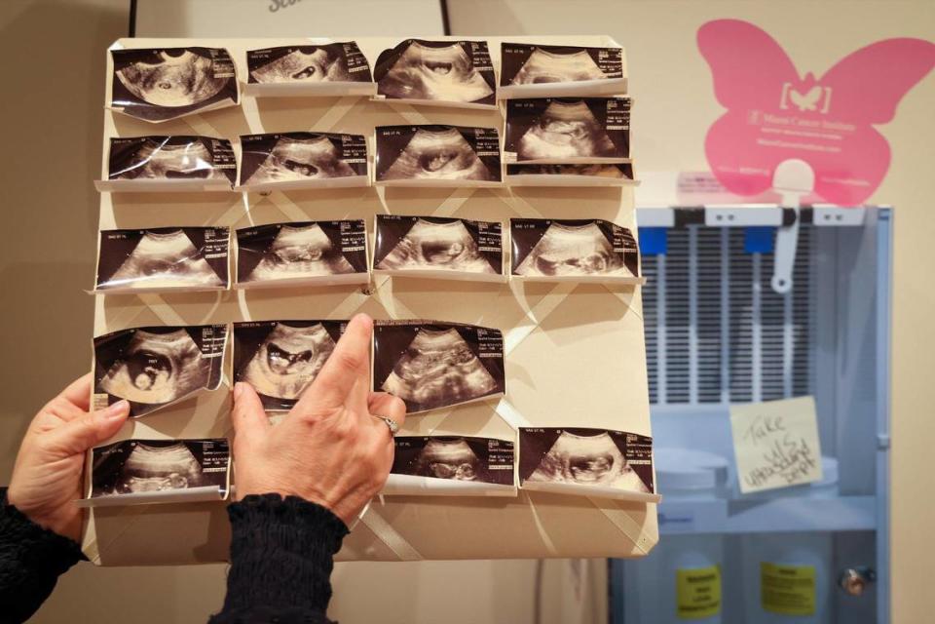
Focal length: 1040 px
How wide must the gripper open to fit around the handwritten note @ (776, 444)? No need to be exact.
Roughly 0.09 m.
Edge to edge, how wide is the white display board @ (531, 317)? No need to be exact.
It's about 0.43 m across.
Tell me how far into the scene the white display board @ (531, 317) sits, measured from the camera. No need to be exact.
I'd say 0.74 m.
Please estimate the real-world length of the black and white sonogram photo @ (160, 466), taking its longest visible dimension. No need to be exact.
My estimate is 0.09 m.
